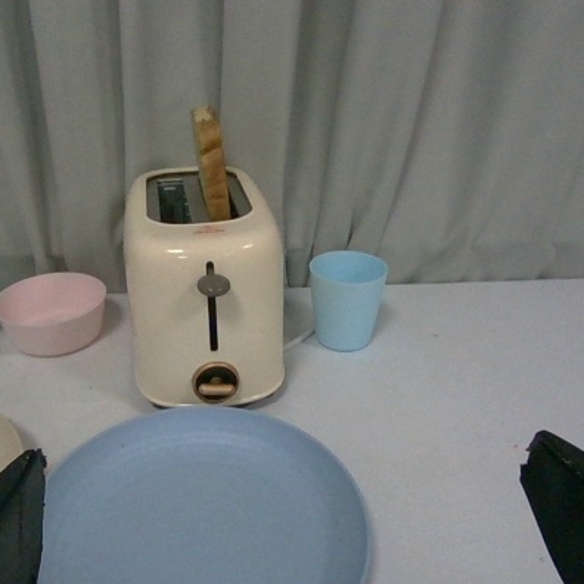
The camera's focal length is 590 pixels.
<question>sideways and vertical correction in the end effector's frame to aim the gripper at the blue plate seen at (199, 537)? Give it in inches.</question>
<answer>0.7 inches left / 9.9 inches down</answer>
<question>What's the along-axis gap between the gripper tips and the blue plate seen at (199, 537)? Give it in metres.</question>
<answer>0.191 metres</answer>
